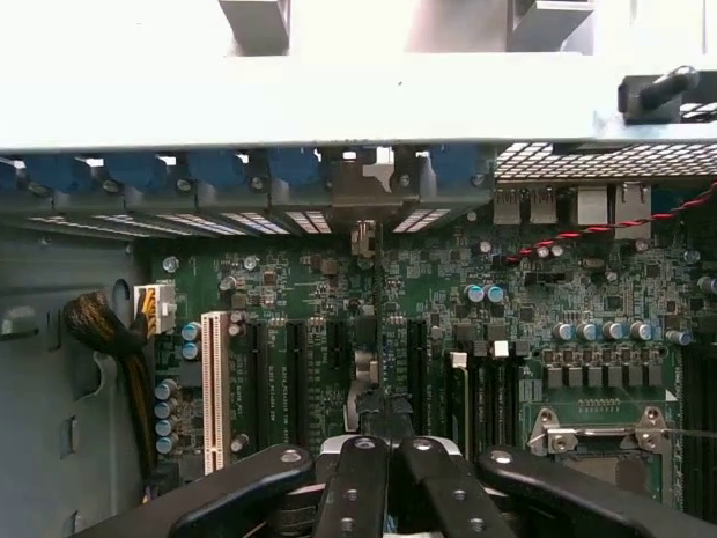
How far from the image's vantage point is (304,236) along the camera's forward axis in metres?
0.23

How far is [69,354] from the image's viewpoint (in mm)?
177

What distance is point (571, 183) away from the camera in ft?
0.67

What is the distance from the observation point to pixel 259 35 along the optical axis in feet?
0.78

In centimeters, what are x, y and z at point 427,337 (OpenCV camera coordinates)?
(3.4, 3.4, 22.7)

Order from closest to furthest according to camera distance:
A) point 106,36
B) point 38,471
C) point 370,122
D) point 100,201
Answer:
point 370,122 < point 100,201 < point 38,471 < point 106,36

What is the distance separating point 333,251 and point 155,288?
8.8cm

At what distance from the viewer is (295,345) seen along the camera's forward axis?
0.23m

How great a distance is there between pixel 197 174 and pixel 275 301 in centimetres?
12.6

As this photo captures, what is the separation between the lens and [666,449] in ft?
0.77

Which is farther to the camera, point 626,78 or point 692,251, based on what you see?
point 692,251

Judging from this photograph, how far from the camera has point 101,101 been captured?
8.4cm

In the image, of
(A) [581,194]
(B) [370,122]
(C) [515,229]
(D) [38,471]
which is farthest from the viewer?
(C) [515,229]

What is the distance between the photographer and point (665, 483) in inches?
9.26

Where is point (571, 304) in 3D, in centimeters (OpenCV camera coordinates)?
(11.1, 1.9, 23.6)

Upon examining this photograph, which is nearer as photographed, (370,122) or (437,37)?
(370,122)

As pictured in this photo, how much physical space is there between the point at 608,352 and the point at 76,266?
0.25 meters

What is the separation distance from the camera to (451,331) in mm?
235

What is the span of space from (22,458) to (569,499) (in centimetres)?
16.7

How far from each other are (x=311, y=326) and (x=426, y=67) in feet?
0.55

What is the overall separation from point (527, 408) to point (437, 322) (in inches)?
2.58

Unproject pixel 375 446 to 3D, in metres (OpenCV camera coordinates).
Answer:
(0.004, 0.043, 0.110)

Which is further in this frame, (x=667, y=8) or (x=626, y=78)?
(x=667, y=8)
